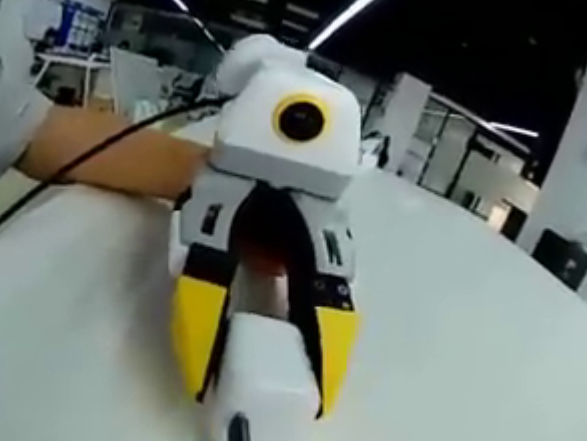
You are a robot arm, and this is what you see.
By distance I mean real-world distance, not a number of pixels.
the spot at (409, 291) ↔ the spot at (581, 117) distance: 3.51 m
the spot at (409, 291) depth: 0.42 m
distance the spot at (457, 139) to the spot at (287, 391): 6.55 m
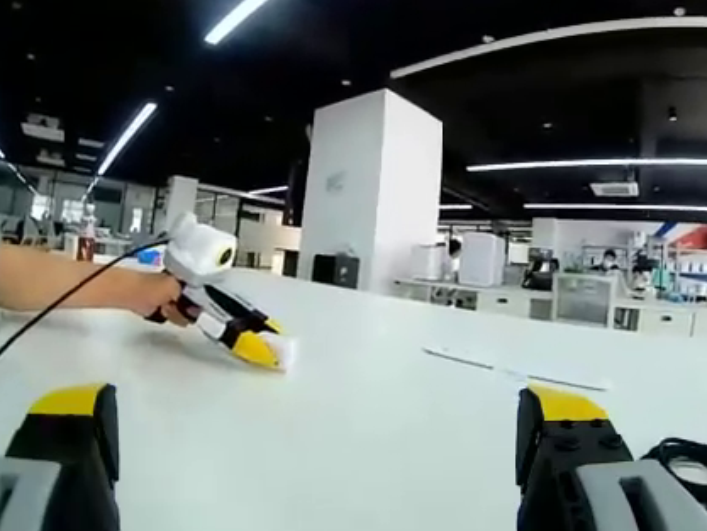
the spot at (406, 275) ↔ the spot at (548, 109) distance: 2.42 m
the spot at (548, 238) depth: 5.40 m
distance the spot at (356, 236) to the spot at (43, 139): 5.73 m
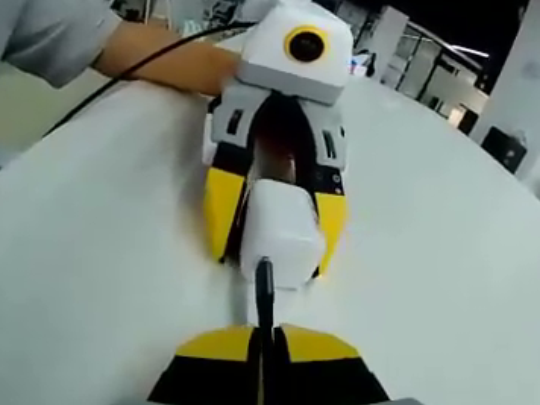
the spot at (495, 335) ↔ the spot at (310, 166) distance: 0.20 m
the spot at (76, 310) depth: 0.11 m
distance the spot at (149, 185) to the spot at (76, 310): 0.10 m
